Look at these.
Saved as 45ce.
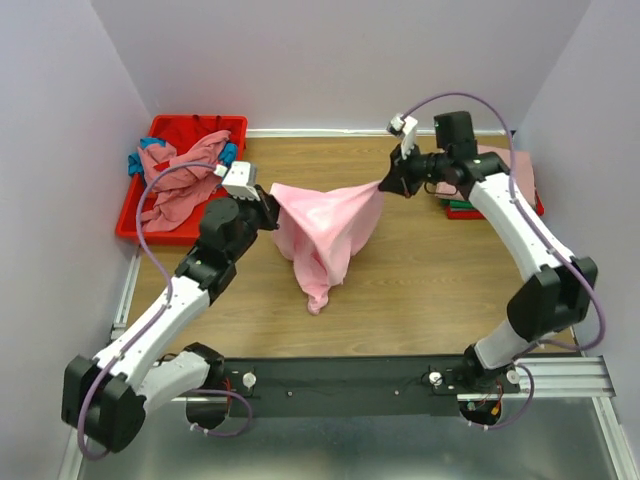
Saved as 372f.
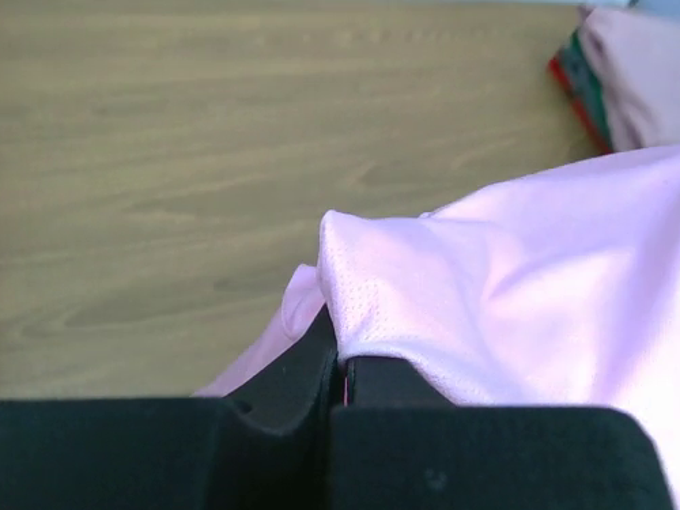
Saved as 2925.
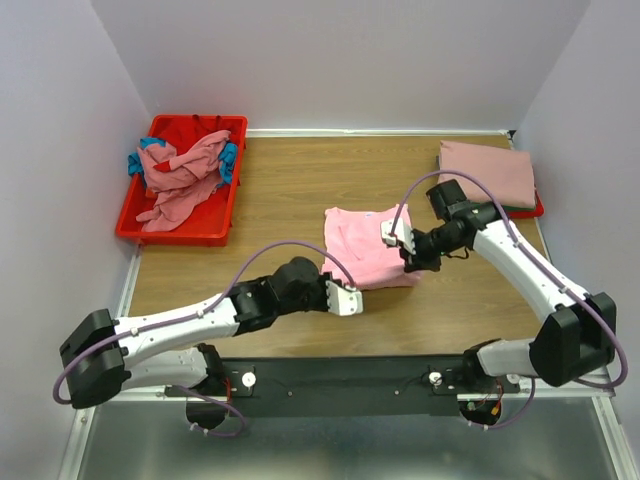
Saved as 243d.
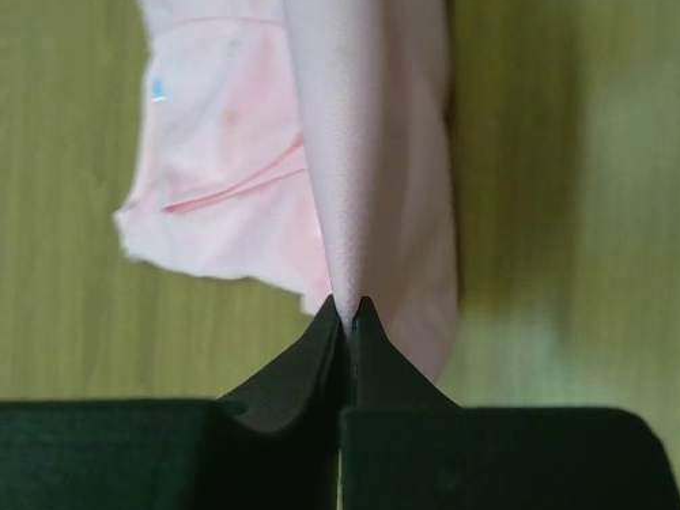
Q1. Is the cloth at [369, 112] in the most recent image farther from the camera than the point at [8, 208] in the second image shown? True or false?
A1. false

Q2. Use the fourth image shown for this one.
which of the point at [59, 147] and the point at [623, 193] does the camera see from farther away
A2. point at [59, 147]

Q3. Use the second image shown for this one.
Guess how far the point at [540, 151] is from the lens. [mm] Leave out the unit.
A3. 544

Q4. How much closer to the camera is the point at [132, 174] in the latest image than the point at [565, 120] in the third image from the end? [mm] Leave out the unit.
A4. 176

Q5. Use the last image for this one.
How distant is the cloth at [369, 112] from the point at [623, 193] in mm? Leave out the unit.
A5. 137

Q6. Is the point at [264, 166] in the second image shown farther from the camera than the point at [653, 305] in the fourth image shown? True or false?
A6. true

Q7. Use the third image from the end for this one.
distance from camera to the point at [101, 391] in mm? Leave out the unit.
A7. 335

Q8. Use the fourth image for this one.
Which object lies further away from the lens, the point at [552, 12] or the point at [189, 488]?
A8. point at [552, 12]

